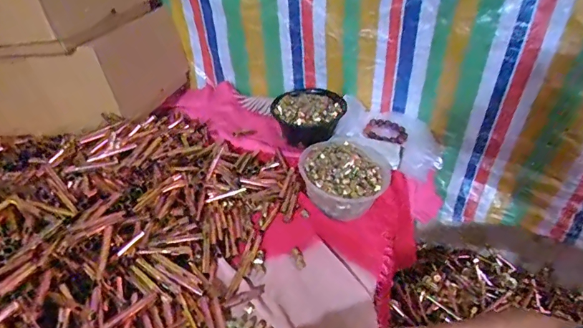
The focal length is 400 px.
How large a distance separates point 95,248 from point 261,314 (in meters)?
0.252

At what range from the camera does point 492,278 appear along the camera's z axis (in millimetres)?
1040

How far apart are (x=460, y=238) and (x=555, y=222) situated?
23.8 cm

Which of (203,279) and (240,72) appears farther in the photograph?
(240,72)

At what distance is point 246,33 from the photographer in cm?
90.9

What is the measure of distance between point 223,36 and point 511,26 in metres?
0.602

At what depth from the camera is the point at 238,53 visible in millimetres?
955

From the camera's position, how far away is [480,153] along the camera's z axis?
0.926 meters

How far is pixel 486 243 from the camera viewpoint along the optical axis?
3.627 ft

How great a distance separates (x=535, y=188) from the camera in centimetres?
94.9

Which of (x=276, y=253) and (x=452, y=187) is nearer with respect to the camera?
(x=276, y=253)

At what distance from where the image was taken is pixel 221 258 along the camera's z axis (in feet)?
2.100

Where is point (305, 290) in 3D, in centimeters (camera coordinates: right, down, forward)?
(2.1, 18.7, 59.0)

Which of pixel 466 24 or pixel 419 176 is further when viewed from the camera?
pixel 419 176

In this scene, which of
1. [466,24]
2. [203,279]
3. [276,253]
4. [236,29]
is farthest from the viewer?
[236,29]

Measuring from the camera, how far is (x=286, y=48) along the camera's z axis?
91.9 cm

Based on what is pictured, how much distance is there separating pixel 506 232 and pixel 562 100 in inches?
16.69

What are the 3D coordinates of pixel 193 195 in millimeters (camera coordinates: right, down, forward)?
(-170, 55, 690)

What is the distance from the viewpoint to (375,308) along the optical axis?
0.591 meters

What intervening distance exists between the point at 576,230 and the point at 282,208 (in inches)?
28.80

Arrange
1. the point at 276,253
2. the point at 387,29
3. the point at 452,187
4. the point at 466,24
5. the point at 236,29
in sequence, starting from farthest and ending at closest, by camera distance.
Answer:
the point at 452,187 → the point at 236,29 → the point at 387,29 → the point at 466,24 → the point at 276,253

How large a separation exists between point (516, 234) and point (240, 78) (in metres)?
0.812

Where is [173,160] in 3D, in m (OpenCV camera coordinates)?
(-0.203, -0.006, 0.689)
